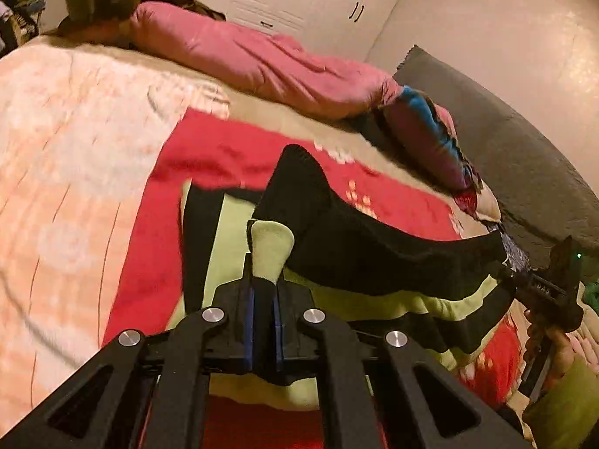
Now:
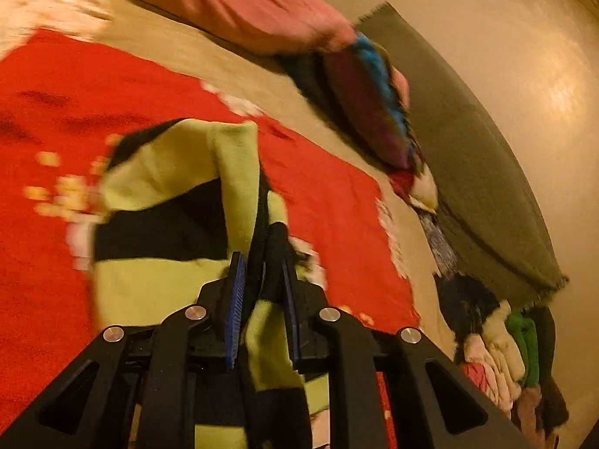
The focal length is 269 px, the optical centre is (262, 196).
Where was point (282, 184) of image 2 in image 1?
[382, 205]
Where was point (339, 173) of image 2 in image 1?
[416, 197]
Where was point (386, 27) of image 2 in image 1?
[419, 68]
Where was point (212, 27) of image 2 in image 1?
[298, 103]
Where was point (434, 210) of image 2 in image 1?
[499, 220]
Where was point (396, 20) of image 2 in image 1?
[427, 59]
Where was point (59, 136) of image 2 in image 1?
[245, 177]
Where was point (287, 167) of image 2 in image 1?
[381, 194]
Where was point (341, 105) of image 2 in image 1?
[404, 147]
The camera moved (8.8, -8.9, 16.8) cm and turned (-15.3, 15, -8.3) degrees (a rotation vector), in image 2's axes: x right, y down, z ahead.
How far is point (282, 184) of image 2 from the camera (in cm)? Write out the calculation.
Same point in image 1: (382, 205)
Lens distortion: too large to triangulate
Estimated depth ≈ 42.4 cm
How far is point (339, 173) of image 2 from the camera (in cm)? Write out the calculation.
Same point in image 1: (416, 197)
Lens distortion: too large to triangulate
Estimated depth ≈ 59.7 cm
